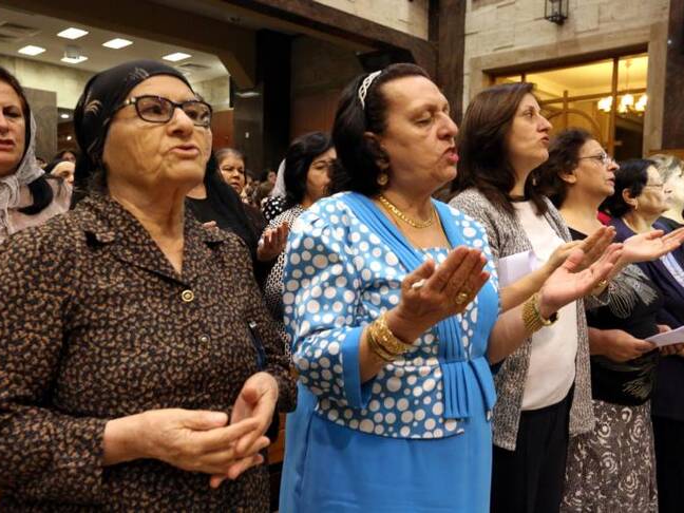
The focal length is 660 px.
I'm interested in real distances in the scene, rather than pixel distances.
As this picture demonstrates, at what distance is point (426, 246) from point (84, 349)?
0.82 m

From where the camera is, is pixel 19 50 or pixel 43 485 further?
pixel 19 50

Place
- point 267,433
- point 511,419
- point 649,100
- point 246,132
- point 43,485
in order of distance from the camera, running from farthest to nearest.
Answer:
1. point 246,132
2. point 649,100
3. point 511,419
4. point 267,433
5. point 43,485

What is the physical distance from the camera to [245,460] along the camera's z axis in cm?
112

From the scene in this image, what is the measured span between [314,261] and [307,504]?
1.79 feet

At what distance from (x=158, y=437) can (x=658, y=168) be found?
3.07m

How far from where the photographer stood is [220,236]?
54.5 inches

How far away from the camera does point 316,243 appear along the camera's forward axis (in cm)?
142

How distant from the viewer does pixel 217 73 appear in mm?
12583

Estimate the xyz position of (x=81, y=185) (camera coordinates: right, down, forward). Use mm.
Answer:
(-525, -144, 1334)

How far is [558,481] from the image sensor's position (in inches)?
81.6

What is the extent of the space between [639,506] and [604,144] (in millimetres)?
5748

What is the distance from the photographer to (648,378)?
2582 mm

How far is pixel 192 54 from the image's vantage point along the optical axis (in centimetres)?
1121

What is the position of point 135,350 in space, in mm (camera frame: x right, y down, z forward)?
(-338, 155, 1084)

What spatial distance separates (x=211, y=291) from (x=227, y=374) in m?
0.16

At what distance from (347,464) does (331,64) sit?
30.7 feet

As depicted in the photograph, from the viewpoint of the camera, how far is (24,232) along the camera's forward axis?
1105 millimetres

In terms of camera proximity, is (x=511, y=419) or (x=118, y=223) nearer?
(x=118, y=223)

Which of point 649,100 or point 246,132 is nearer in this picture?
point 649,100

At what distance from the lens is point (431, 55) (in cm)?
829

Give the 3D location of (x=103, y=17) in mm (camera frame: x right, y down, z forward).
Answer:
(-2994, -3006, 8320)

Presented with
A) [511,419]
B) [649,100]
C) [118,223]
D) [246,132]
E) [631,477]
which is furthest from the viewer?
[246,132]
